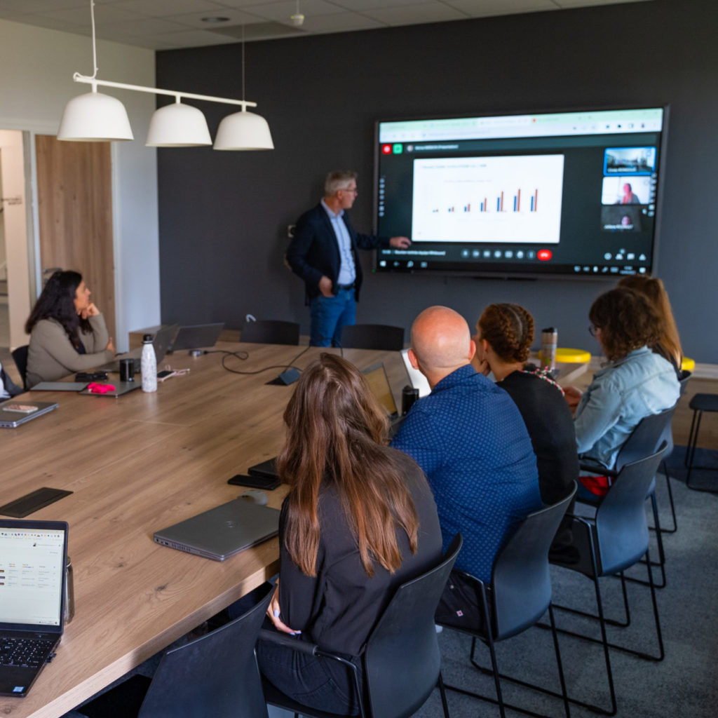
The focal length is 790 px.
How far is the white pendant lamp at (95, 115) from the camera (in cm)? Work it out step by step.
Edge pixels: (57, 134), (133, 134)
Actual size ≈ 30.0 cm
Apparent size = 133 - 57 = 76 px
Distance = focal length × actual size / apparent size = 790 × 30.0 / 76 = 311.8 cm
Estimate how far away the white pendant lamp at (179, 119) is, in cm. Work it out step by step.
Edge pixels: (146, 141), (212, 141)
Actual size ≈ 29.0 cm
Apparent size = 212 - 146 = 66 px
Distance = focal length × actual size / apparent size = 790 × 29.0 / 66 = 347.1 cm
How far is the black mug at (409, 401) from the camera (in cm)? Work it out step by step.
Edge pixels: (406, 385), (405, 415)
Actual size ≈ 12.5 cm
Apparent size = √((406 - 405)² + (415 - 385)²) = 30 px
Distance = focal length × actual size / apparent size = 790 × 12.5 / 30 = 329.2 cm
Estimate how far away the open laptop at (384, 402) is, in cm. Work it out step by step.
Edge pixels: (370, 365), (398, 430)
Actual size ≈ 29.8 cm
Apparent size = √((398 - 370)² + (430 - 365)²) = 71 px
Distance = focal length × actual size / apparent size = 790 × 29.8 / 71 = 331.6 cm
